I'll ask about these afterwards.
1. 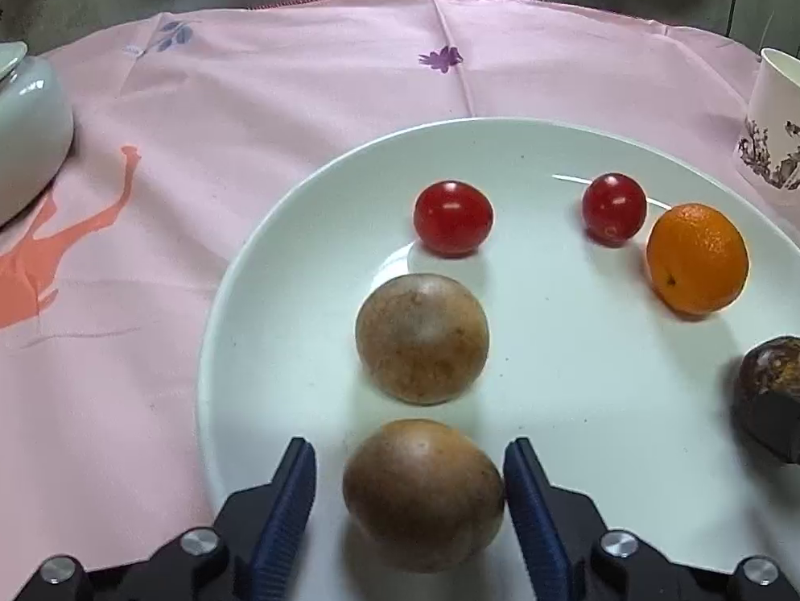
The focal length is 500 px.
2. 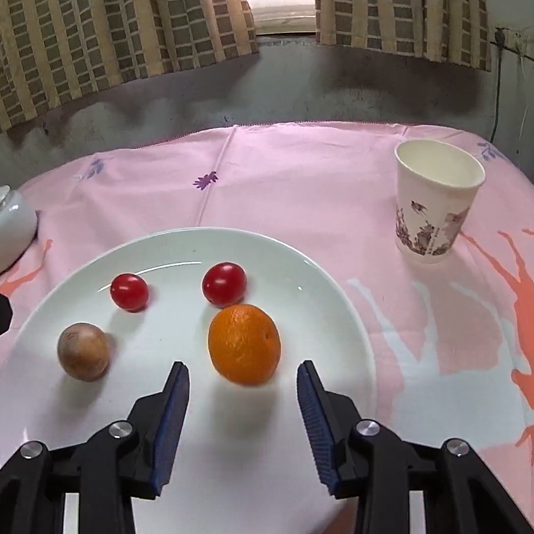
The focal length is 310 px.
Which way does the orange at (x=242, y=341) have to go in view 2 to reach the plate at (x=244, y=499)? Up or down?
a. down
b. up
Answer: a.
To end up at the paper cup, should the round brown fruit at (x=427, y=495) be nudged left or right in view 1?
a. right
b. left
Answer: a.
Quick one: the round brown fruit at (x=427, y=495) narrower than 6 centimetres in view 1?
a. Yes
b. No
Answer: a.
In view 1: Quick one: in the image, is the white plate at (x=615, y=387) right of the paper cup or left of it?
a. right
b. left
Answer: b.
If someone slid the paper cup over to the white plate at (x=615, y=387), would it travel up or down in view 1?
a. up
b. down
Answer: b.
